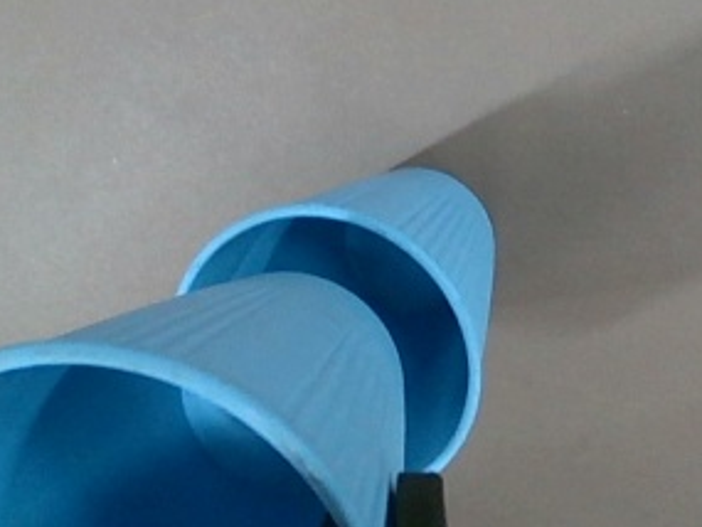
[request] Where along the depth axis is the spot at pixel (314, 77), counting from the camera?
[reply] 0.332 meters.
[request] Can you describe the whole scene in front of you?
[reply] A blue cup with a ribbed outside fills the lower left, overlapping the open mouth of a similar blue cup behind it. A small black piece, probably part of the gripper, shows at the bottom edge. The surface beneath is plain greyish-brown, with a broad shadow stretching to the upper right.
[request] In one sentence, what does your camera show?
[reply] Blue cups are seen from above over a plain greyish-brown surface, with the nearer one partly covering the other.
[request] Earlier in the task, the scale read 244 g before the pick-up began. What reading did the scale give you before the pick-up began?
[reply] 244 g
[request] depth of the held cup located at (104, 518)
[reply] 0.203 meters.
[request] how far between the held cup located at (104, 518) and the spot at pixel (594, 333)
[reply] 0.187 meters.
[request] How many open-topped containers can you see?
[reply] Two
